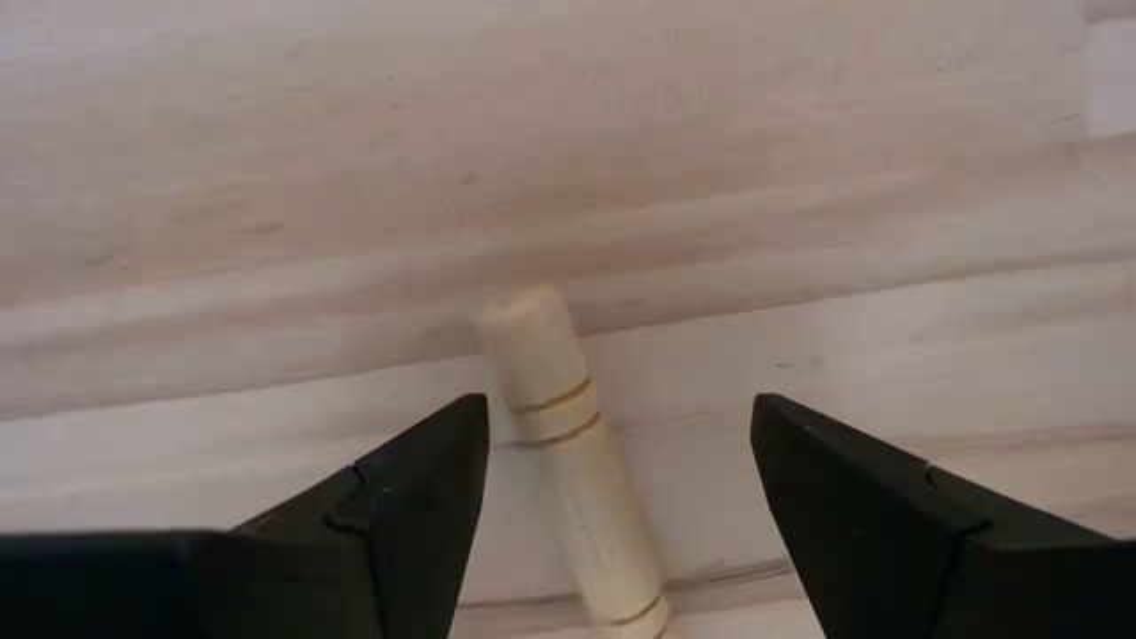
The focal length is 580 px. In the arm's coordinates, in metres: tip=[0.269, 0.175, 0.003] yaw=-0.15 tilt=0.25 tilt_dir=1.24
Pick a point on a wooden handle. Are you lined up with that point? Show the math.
Wooden handle: pixel (535, 352)
Spot straight below the gripper: (619, 411)
Error right in the image ≈ -0.017 m
Error up in the image ≈ 0.014 m
Image right, in the arm's axes = (cos(yaw), sin(yaw)) = (cos(-0.15), sin(-0.15)) = (0.989, -0.149)
Image up, in the arm's axes = (-sin(yaw), cos(yaw)) = (0.149, 0.989)
Move = error right · image right + error up · image up = -0.017 · (0.989, -0.149) + 0.014 · (0.149, 0.989) = (-0.015, 0.016) m
Goal = tip + move = (0.269, 0.175) + (-0.015, 0.016) = (0.254, 0.191) m
Distance to move = √((-0.015)² + 0.016²) = 0.022 m
Lined up (within 0.02 m)? 0.022 ≥ 0.02, so no
